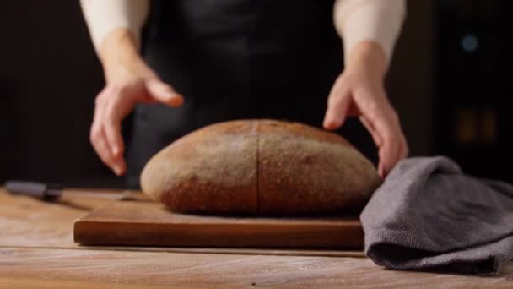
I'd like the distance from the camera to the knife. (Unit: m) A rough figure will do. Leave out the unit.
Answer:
1.5
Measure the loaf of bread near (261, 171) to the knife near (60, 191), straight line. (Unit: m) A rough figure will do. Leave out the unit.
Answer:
0.4
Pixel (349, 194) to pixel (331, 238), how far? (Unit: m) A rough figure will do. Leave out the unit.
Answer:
0.1
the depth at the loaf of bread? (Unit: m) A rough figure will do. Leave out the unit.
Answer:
1.2
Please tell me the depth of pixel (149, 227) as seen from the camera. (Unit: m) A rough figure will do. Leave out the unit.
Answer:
1.2
